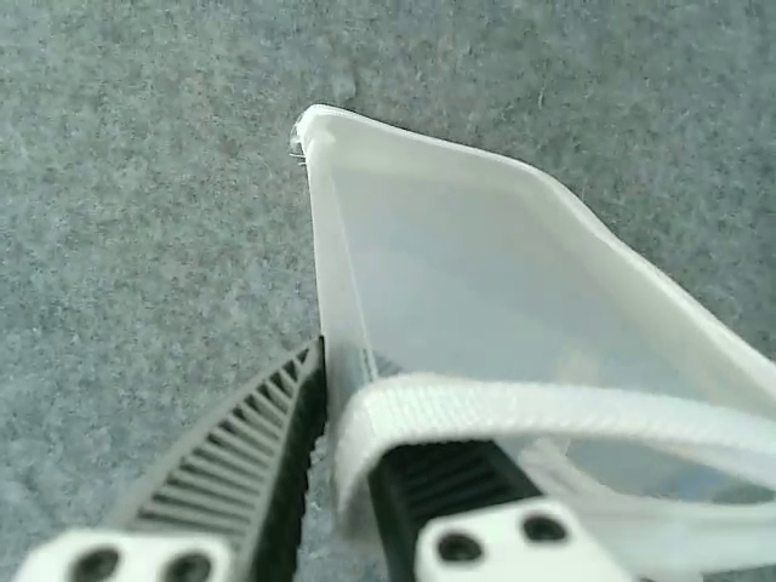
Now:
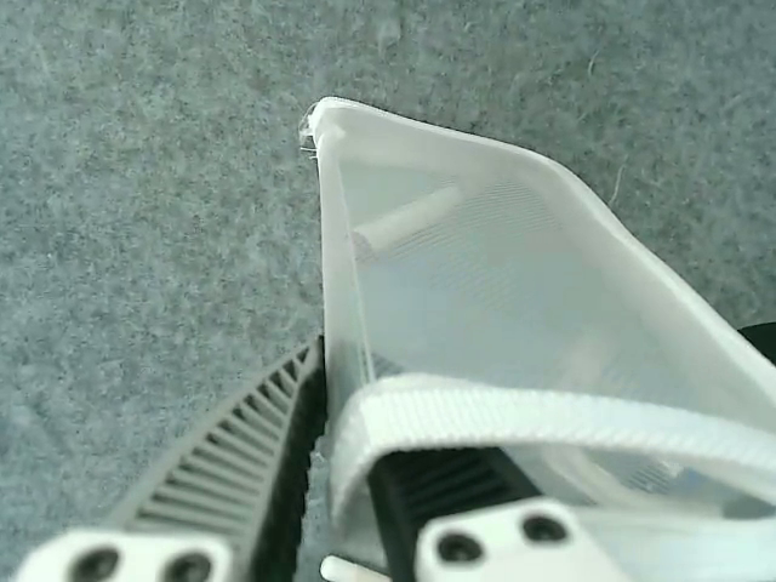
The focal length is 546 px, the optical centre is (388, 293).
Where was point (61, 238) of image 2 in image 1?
[45, 311]
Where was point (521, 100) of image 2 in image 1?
[478, 137]
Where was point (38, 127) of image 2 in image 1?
[19, 209]
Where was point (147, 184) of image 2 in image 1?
[126, 252]
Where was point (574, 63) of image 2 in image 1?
[524, 98]
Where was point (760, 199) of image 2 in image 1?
[725, 207]
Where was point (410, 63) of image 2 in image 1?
[368, 115]
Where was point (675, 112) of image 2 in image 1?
[628, 133]
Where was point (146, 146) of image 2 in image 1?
[123, 216]
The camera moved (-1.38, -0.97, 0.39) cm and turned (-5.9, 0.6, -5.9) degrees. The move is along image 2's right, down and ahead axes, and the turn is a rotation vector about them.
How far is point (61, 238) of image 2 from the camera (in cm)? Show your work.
Same point in image 1: (45, 311)
Lens distortion: small
Corrected for the turn = (45, 311) rotated by (5.9, -0.6, 5.9) degrees = (38, 219)
Disparity in x = 38 - 61 = -23 px
Pixels from centre = 38 - 388 = -350 px
Depth = (focal length * move right - pixels from centre * move ahead) / disparity = (546 * (-1.38) - (-350) * 0.39) / (-23) = (-753.48 - (-136.5)) / (-23) = -616.98 / (-23) = 26.8 cm
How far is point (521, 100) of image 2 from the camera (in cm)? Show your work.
Same point in image 1: (478, 137)
Lens distortion: small
Corrected for the turn = (478, 137) rotated by (5.9, -0.6, 5.9) degrees = (494, 85)
Disparity in x = 494 - 521 = -27 px
Pixels from centre = 494 - 388 = 106 px
Depth = (focal length * move right - pixels from centre * move ahead) / disparity = (546 * (-1.38) - 106 * 0.39) / (-27) = (-753.48 - 41.34) / (-27) = -794.82 / (-27) = 29.4 cm
